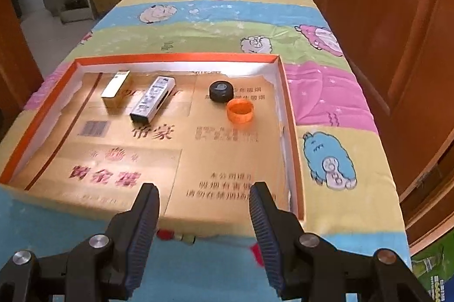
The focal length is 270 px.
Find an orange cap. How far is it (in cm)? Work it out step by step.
Pixel: (239, 110)
Opposite edges: (226, 111), (253, 111)
Size in the image = 253 - 226 = 27 px
Real size ≈ 3.1 cm
Depth = focal length · real size / size in the image = 270 · 3.1 / 27 = 31.0 cm
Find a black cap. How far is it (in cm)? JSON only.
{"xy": [220, 90], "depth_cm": 31.8}
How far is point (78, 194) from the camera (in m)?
0.224
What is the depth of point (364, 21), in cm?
65.3
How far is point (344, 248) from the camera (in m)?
0.189
